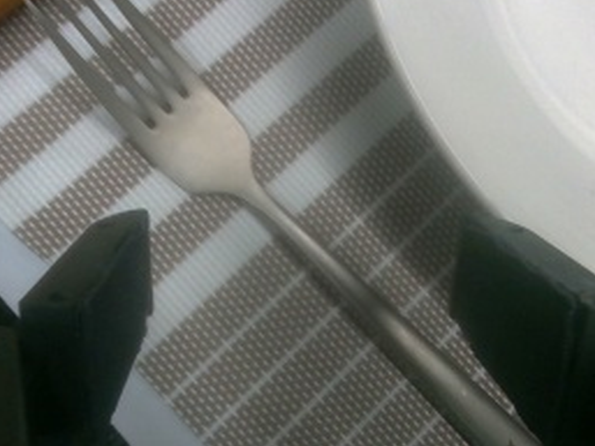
Between point x=501, y=343 and point x=10, y=366, the one that lies farther from the camera is point x=501, y=343.
In camera coordinates, point x=290, y=206 has a depth of 13 centimeters.
The scene depth at point x=5, y=204 is 12 centimeters.
A straight line from point x=501, y=343 to point x=290, y=206 would be 6 centimeters long.
Point x=436, y=35 is at a depth of 11 centimeters.
Measured from the camera, point x=42, y=49 is 12 centimeters away.
In the real scene, point x=42, y=49 and point x=436, y=35 are separated by 10 centimeters, point to point.
